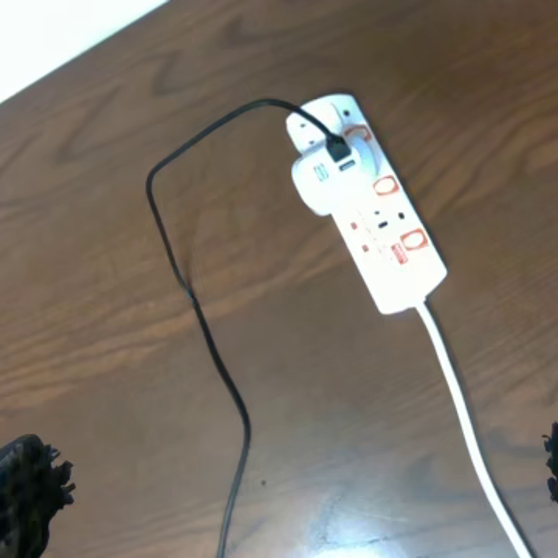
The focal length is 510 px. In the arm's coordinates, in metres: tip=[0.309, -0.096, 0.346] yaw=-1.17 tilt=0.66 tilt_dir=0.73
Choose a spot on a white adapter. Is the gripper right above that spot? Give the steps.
White adapter: at (351, 191)
Spot straight below the gripper: (387, 395)
Error right in the image ~ -0.022 m
Error up in the image ~ 0.166 m
Image right, in the arm's axes = (cos(yaw), sin(yaw)) = (cos(-1.17), sin(-1.17)) = (0.390, -0.921)
Image up, in the arm's axes = (-sin(yaw), cos(yaw)) = (0.921, 0.390)
Move = error right * image right + error up * image up = -0.022 * (0.390, -0.921) + 0.166 * (0.921, 0.390) = (0.144, 0.085) m
Target = tip + move = (0.309, -0.096) + (0.144, 0.085) = (0.453, -0.011) m
Length of the move = sqrt(0.144**2 + 0.085**2) = 0.167 m
Lined up (within 0.02 m)? 0.167 >= 0.02, so no
